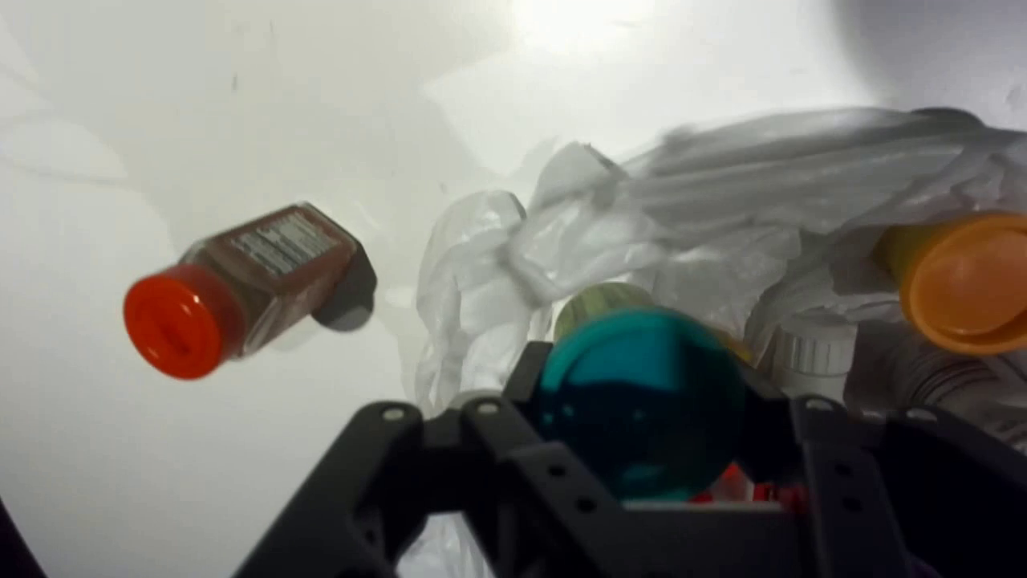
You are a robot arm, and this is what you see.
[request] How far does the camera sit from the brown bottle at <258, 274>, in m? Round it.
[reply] 0.24 m
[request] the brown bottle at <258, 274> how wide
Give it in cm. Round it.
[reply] 5 cm
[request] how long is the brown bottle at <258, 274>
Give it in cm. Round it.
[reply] 11 cm
